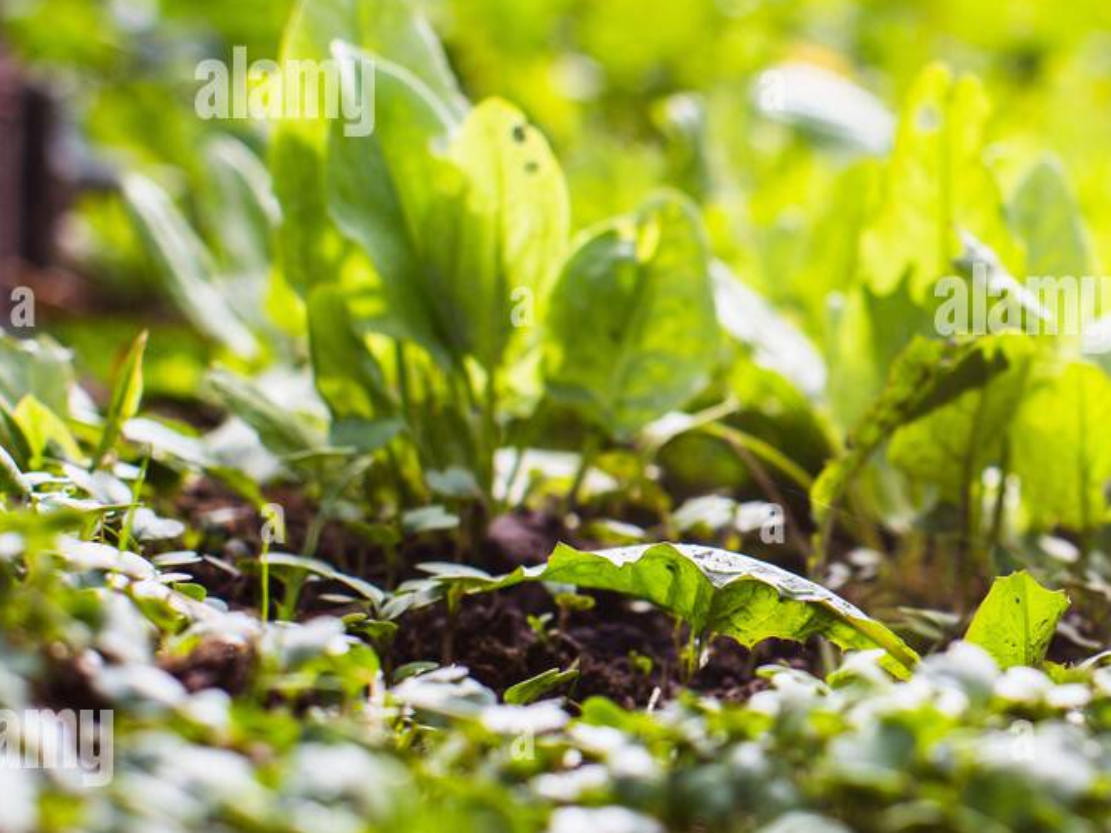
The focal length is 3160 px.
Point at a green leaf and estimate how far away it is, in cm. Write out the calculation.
Position in the image: (723, 593)
Opposite edges: (550, 555), (915, 655)
Span in the image = √((915 − 550)² + (655 − 555)²) = 378 px
Actual span ≈ 7.3 cm
Distance = focal length × actual span / span in the image = 3160 × 7.3 / 378 = 61.0 cm
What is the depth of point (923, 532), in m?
0.721
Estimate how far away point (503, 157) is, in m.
0.696
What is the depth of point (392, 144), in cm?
69.3
